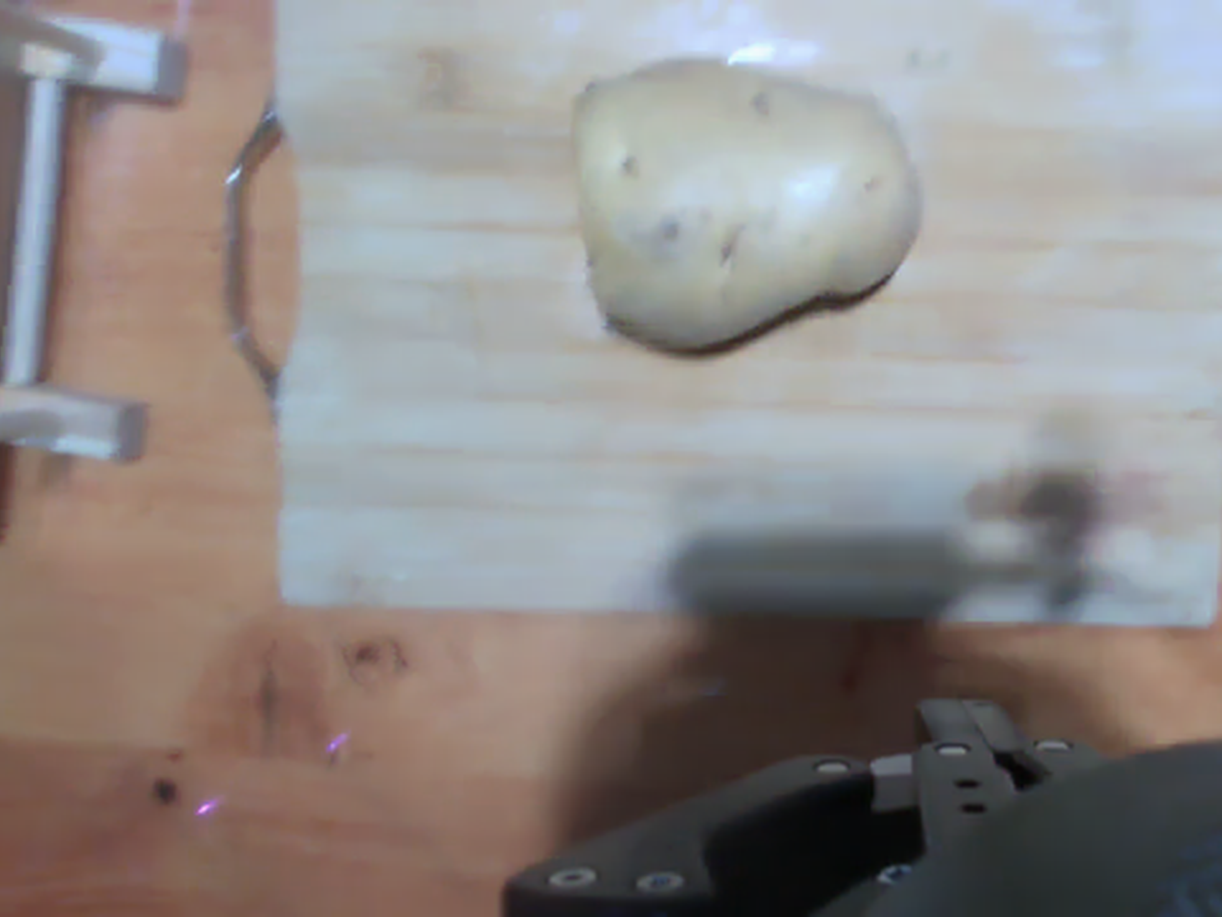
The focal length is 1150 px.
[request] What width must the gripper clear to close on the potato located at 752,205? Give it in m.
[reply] 0.099 m
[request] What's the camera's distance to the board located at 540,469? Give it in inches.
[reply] 15.9 in
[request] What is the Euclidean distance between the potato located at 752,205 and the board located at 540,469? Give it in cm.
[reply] 12.9 cm
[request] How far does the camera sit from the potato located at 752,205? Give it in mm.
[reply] 333 mm
